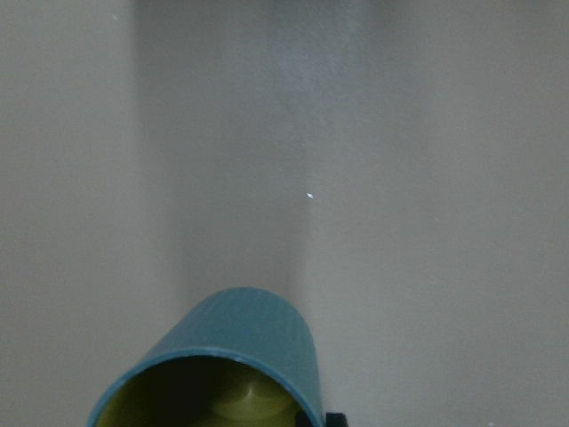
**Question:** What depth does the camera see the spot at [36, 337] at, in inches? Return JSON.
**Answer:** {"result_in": 13.9}

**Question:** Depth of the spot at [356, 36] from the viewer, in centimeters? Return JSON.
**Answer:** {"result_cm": 32.9}

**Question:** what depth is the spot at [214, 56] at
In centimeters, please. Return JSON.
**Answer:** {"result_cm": 34.1}

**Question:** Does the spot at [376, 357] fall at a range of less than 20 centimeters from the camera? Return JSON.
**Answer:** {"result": false}

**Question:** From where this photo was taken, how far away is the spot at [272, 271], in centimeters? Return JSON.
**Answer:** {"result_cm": 33.2}

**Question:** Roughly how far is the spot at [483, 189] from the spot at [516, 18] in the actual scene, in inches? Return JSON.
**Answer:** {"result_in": 5.3}

